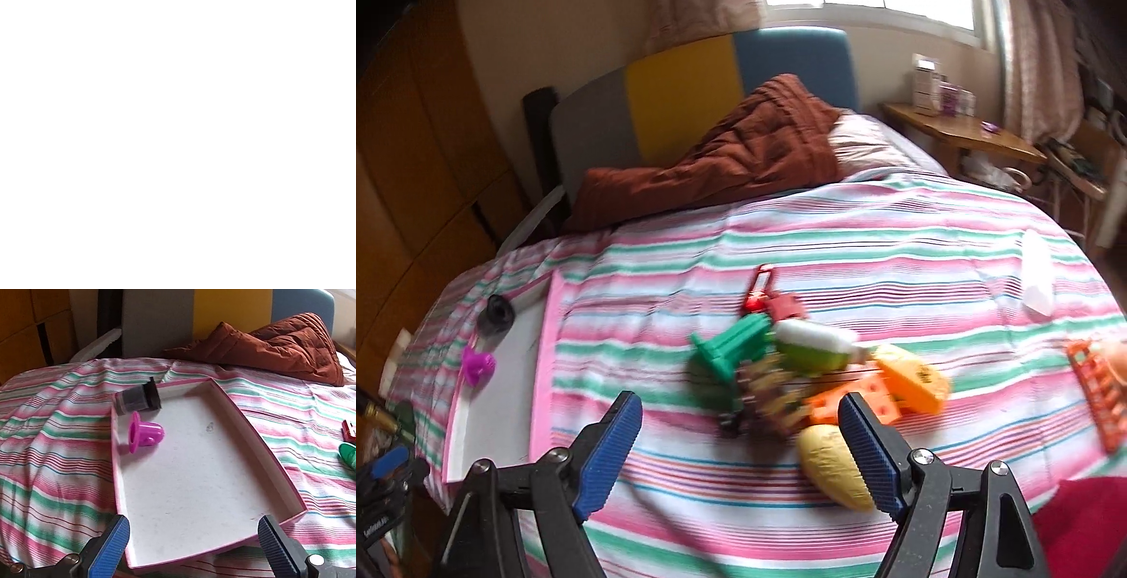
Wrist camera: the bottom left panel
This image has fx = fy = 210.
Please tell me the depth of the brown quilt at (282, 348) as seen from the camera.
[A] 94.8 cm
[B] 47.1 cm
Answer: [B]
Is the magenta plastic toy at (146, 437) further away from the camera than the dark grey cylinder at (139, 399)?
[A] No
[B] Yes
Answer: [A]
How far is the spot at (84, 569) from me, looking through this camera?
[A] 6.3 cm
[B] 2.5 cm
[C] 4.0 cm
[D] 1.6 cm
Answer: [A]
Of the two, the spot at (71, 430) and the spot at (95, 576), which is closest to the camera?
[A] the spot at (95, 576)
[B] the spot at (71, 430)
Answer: [A]
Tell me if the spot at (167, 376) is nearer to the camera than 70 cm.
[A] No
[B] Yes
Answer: [B]
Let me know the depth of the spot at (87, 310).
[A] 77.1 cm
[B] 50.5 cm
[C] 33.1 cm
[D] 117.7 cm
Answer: [D]
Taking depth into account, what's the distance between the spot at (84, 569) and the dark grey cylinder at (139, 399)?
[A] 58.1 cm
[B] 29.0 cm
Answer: [B]
